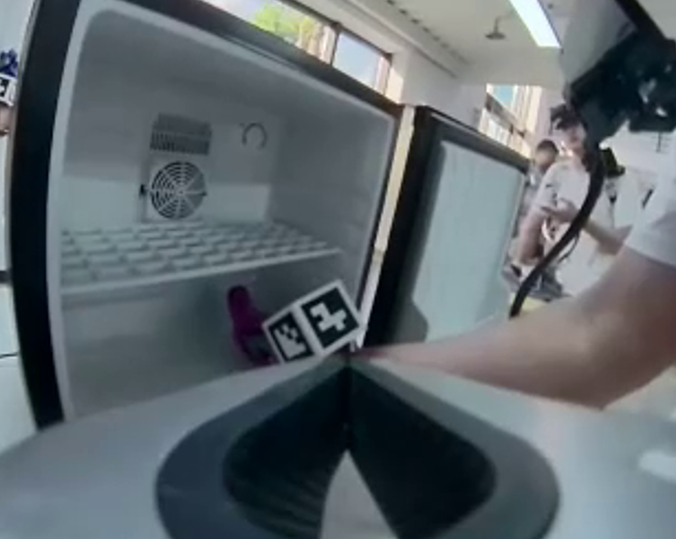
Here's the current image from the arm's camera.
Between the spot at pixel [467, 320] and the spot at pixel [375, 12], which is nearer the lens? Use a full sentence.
When the spot at pixel [375, 12] and the spot at pixel [467, 320] are compared by distance to the camera, the closer is the spot at pixel [467, 320].

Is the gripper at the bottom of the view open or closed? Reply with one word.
Closed

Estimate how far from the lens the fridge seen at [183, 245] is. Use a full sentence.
The distance from the camera to the fridge seen at [183, 245] is 34.6 cm.

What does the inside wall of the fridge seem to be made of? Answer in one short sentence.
It seems to be made of smooth, pale plastic.

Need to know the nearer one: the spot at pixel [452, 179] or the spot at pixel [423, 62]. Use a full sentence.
From the camera's viewpoint, the closer of the spot at pixel [452, 179] and the spot at pixel [423, 62] is the spot at pixel [452, 179].

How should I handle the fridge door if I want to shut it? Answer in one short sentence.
Make sure the arm and gripper are clear of the opening, then swing the door shut gently.

